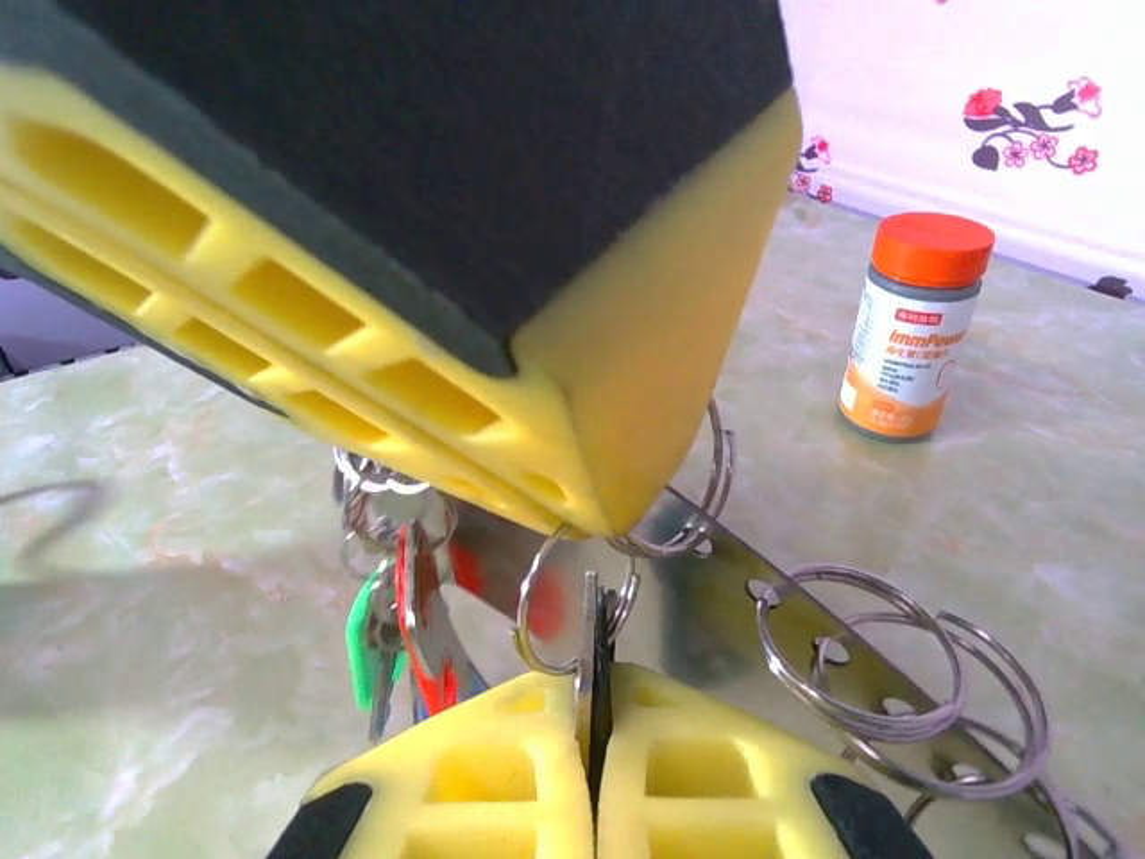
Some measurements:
How much does the bottle measure along its longest side, in inches?
4.5 inches
Edge to edge, how wide is the bottle, in inches?
2.0 inches
Give me the range from the camera to the bottle. Report lengths in inches.
12.3 inches
